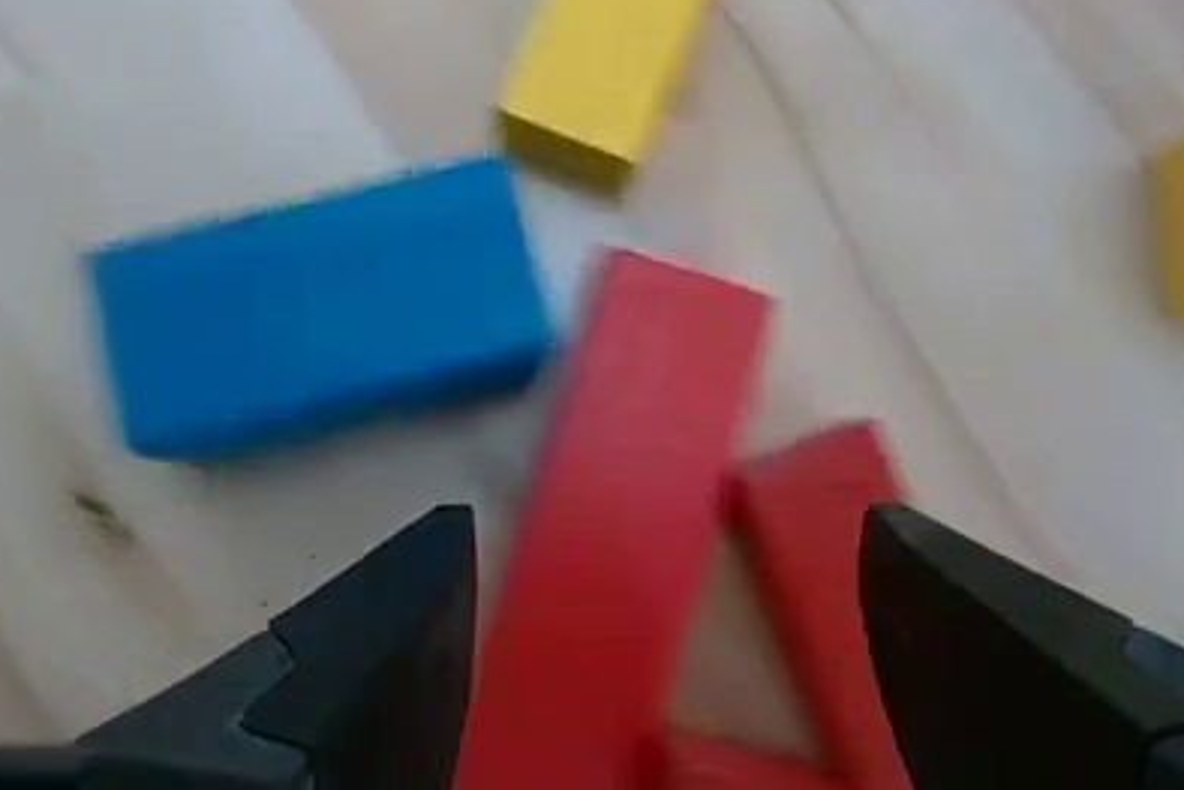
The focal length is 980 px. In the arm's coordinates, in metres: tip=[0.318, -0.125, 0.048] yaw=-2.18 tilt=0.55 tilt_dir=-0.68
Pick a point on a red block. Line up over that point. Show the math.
Red block: at (620, 527)
Where the gripper would land: (631, 555)
Offset right in the image ≈ -0.002 m
Offset up in the image ≈ 0.005 m
Image right, in the arm's axes = (cos(yaw), sin(yaw)) = (cos(-2.18), sin(-2.18)) = (-0.572, -0.820)
Image up, in the arm's axes = (-sin(yaw), cos(yaw)) = (0.820, -0.572)
Move = offset right · image right + offset up · image up = -0.002 · (-0.572, -0.820) + 0.005 · (0.820, -0.572) = (0.005, -0.001) m
New position = tip + move = (0.318, -0.125) + (0.005, -0.001) = (0.323, -0.126) m
Length of the move = √(0.005² + (-0.001)²) = 0.005 m
Lined up to begin with (within 0.02 m)? 0.005 < 0.02, so yes
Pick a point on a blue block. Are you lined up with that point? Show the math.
Blue block: at (332, 313)
Where the gripper would land: (631, 555)
Offset right in the image ≈ -0.042 m
Offset up in the image ≈ 0.033 m
Image right, in the arm's axes = (cos(yaw), sin(yaw)) = (cos(-2.18), sin(-2.18)) = (-0.572, -0.820)
Image up, in the arm's axes = (-sin(yaw), cos(yaw)) = (0.820, -0.572)
Move = offset right · image right + offset up · image up = -0.042 · (-0.572, -0.820) + 0.033 · (0.820, -0.572) = (0.051, 0.016) m
New position = tip + move = (0.318, -0.125) + (0.051, 0.016) = (0.369, -0.109) m
Length of the move = √(0.051² + 0.016²) = 0.053 m
Lined up (within 0.02 m)? 0.053 ≥ 0.02, so no
